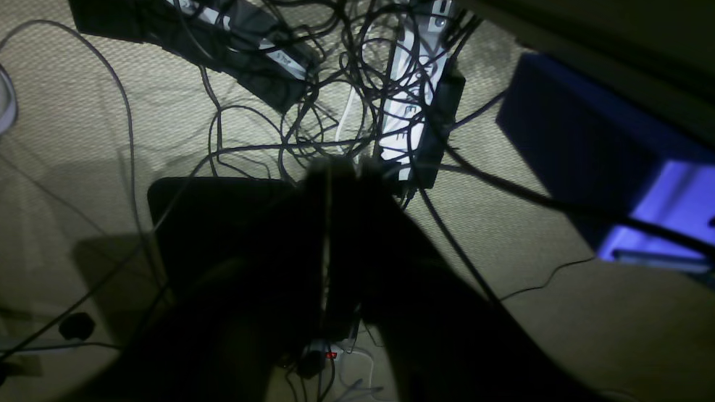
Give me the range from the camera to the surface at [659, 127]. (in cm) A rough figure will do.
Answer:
It's 13 centimeters away.
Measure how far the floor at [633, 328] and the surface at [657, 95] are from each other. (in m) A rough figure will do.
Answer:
Roughly 1.33 meters in a straight line.
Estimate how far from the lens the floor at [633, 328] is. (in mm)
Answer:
The camera is 1180 millimeters from the floor at [633, 328].
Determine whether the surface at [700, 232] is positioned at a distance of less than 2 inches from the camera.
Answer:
No
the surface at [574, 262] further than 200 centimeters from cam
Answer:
No
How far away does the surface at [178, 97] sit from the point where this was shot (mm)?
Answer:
Maybe 697 millimeters.
